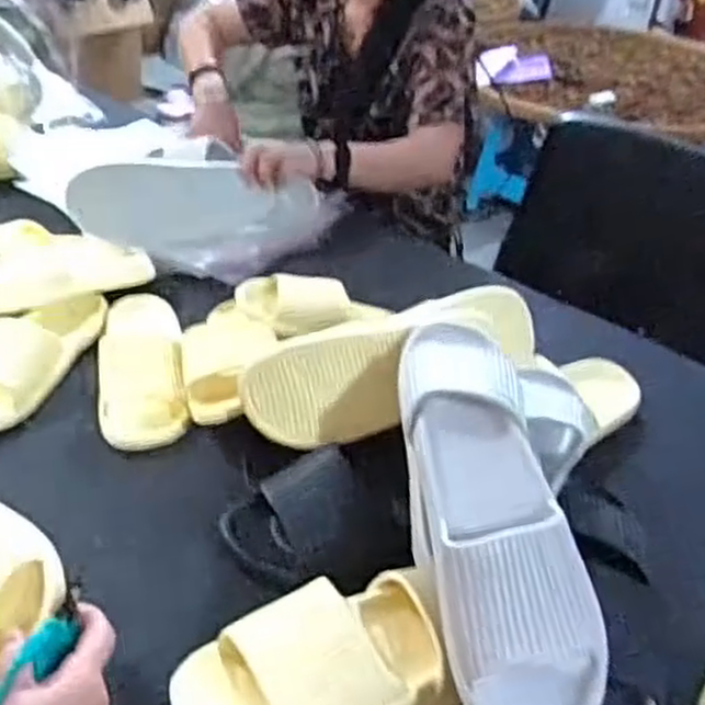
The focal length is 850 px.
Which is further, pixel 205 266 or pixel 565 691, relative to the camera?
pixel 205 266

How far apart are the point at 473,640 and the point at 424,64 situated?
102.1cm

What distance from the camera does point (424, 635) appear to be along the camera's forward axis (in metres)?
0.67

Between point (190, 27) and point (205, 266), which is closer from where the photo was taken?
point (205, 266)

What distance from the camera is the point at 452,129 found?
134.8cm

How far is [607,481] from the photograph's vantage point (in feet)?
3.01

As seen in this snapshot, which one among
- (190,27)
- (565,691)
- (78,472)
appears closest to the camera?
(565,691)

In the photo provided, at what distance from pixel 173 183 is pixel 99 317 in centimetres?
26.1

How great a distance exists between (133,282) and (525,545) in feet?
2.08

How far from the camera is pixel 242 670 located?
614 millimetres

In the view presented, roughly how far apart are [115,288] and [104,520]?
12.00 inches

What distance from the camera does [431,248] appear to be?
1629 mm

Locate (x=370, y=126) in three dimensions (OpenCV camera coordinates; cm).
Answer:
(3.0, -38.9, 145.8)

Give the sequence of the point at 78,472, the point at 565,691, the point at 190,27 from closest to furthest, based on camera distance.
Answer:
1. the point at 565,691
2. the point at 78,472
3. the point at 190,27

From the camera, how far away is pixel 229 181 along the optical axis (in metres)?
1.20

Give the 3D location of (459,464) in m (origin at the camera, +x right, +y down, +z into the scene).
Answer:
(0.087, 0.090, 0.690)

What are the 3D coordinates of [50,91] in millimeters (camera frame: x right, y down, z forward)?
(-513, -444, 1440)

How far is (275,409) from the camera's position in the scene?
82.8cm

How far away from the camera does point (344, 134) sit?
1509mm

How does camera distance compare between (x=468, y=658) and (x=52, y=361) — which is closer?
(x=468, y=658)

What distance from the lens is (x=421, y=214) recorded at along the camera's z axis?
1620 millimetres

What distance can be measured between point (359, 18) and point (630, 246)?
23.23 inches

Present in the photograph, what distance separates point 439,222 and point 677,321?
487mm
